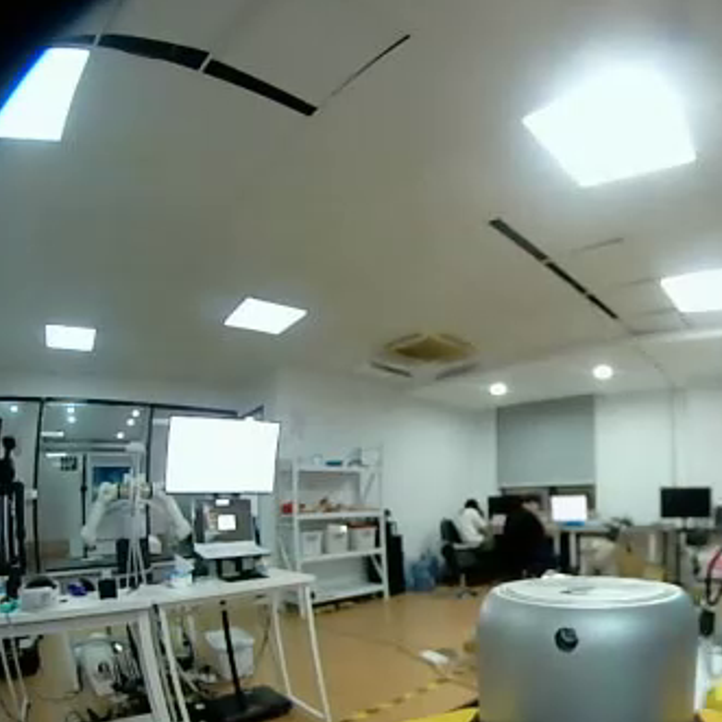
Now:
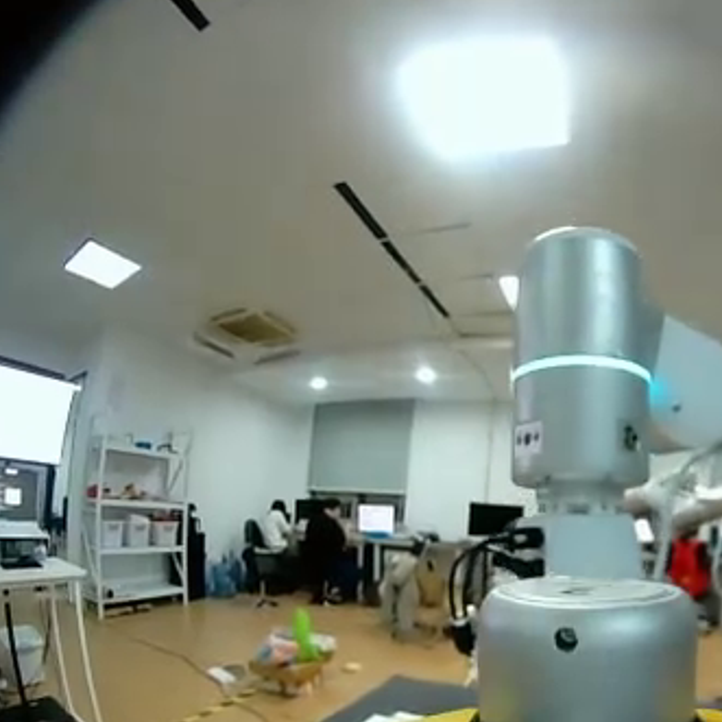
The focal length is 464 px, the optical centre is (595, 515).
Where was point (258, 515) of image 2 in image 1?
[452, 514]
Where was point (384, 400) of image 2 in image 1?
[565, 398]
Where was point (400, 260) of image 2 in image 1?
[564, 276]
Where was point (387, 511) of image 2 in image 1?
[579, 501]
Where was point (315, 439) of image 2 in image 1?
[500, 440]
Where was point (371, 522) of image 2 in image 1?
[565, 512]
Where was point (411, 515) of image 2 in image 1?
[602, 503]
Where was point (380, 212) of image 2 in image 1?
[537, 239]
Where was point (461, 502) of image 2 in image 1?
[651, 487]
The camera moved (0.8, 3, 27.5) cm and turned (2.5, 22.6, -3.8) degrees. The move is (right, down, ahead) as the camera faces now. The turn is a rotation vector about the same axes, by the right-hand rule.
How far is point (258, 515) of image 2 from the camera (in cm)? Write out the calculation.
Match in image 1: (452, 514)
Lens distortion: too large to triangulate
Depth by eye ≈ 432.5 cm
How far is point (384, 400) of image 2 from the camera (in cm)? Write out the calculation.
Match in image 1: (565, 398)
Lens distortion: too large to triangulate
Depth by eye ≈ 490.1 cm
